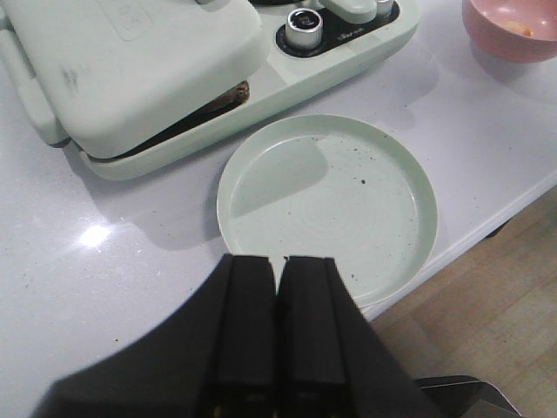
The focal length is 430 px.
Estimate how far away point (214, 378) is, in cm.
7.2
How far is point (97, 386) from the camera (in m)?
0.064
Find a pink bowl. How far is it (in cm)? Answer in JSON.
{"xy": [484, 16], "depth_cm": 42.3}
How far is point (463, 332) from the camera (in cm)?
104.5
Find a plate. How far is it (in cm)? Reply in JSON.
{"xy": [318, 185], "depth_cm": 38.4}
